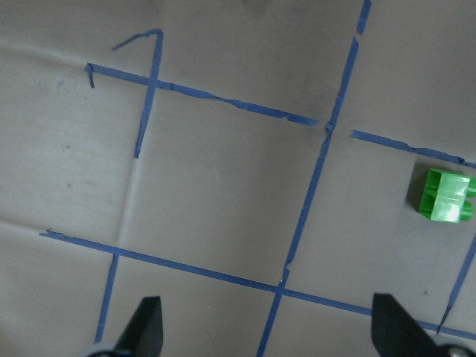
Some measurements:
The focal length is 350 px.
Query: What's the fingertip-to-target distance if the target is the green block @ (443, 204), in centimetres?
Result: about 37.1 cm
